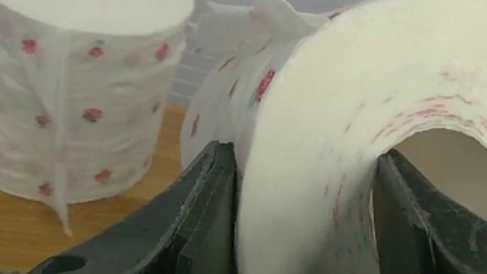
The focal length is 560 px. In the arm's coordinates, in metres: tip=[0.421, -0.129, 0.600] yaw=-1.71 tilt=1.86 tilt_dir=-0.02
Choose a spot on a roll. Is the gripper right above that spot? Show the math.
Roll: pixel (440, 73)
Where the gripper would land: (306, 156)
Gap right in the image ≈ 0.021 m
Gap up in the image ≈ -0.003 m
Image right, in the arm's axes = (cos(yaw), sin(yaw)) = (cos(-1.71), sin(-1.71)) = (-0.139, -0.990)
Image up, in the arm's axes = (-sin(yaw), cos(yaw)) = (0.990, -0.139)
Move = gap right * image right + gap up * image up = 0.021 * (-0.139, -0.990) + (-0.003) * (0.990, -0.139) = (-0.006, -0.020) m
Target = tip + move = (0.421, -0.129) + (-0.006, -0.020) = (0.415, -0.149) m
Length of the move = sqrt((-0.006)^2 + (-0.020)^2) = 0.021 m
Lined up (within 0.02 m)? 0.021 >= 0.02, so no
